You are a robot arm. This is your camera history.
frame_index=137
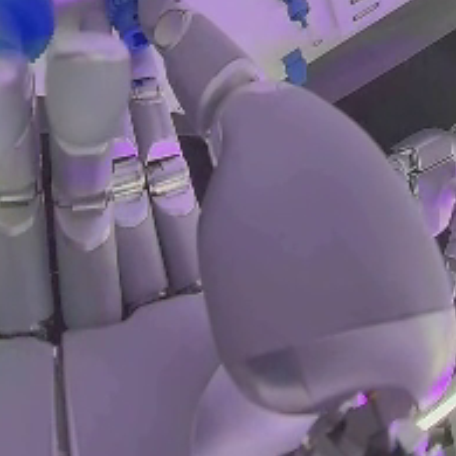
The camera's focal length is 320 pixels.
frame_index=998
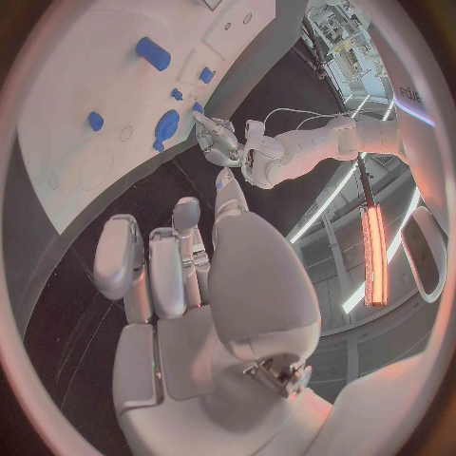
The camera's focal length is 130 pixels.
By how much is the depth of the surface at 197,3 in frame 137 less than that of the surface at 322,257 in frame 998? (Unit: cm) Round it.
221

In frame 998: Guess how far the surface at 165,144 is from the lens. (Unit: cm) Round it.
29

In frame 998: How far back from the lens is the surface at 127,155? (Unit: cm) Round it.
18

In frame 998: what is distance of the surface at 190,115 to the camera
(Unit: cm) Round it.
28

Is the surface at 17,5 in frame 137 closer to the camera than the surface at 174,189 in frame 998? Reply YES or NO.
YES

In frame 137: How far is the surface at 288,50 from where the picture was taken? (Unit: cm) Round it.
25

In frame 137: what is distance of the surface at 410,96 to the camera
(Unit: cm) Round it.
70

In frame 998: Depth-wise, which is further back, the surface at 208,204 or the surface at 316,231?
surface at 316,231

